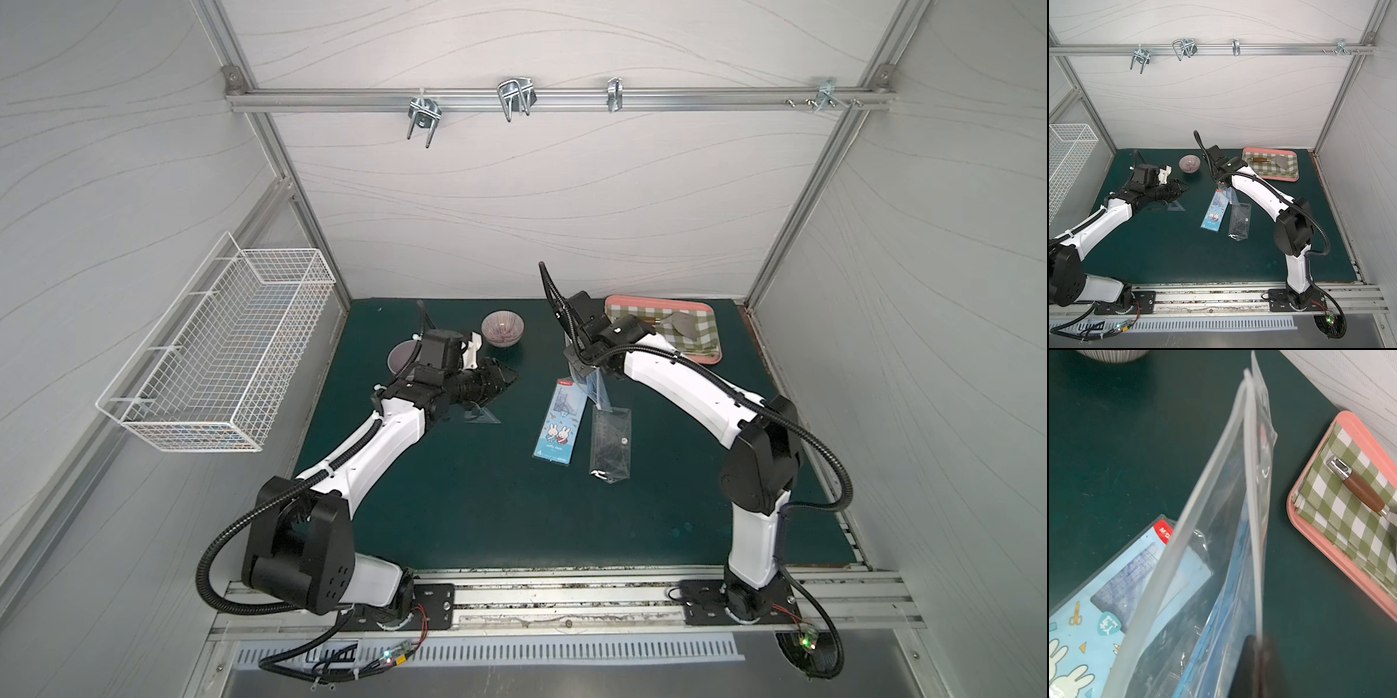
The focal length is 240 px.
The camera is separated from the checked cloth at pixel 1359,521 by 36.4 centimetres.
The camera is separated from the wood-handled scraper at pixel 1366,492 by 34.8 centimetres.
The camera is separated from the spot at 1330,609 by 34.0 centimetres.
The camera is separated from the spot at 1105,546 by 25.8 centimetres.
